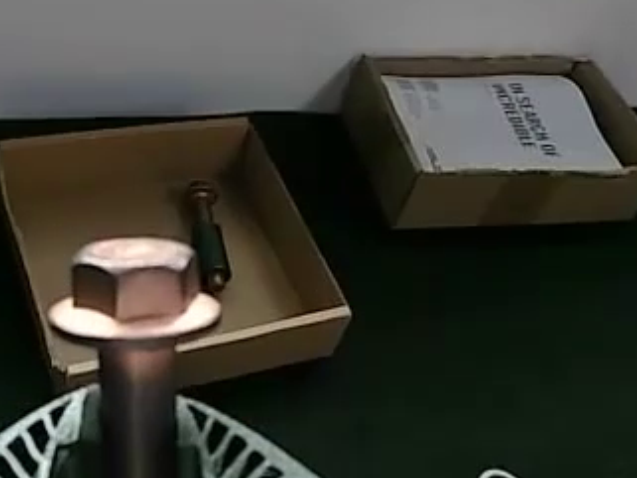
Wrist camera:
sensor-to-point at <215, 352> distance: 44.0 centimetres
real distance the point at <461, 385> to the point at <324, 10>: 23.8 centimetres
the point at <324, 10> depth estimate: 56.1 centimetres
camera proximity the point at <532, 102> vs the point at <461, 385>: the point at <461, 385>
camera depth of the point at <630, 431>: 53.2 centimetres
the point at <465, 60> camera distance: 63.1 centimetres
depth to the point at <108, 211>: 51.9 centimetres
the point at <465, 60> to the point at <108, 211> straight line: 26.8 centimetres
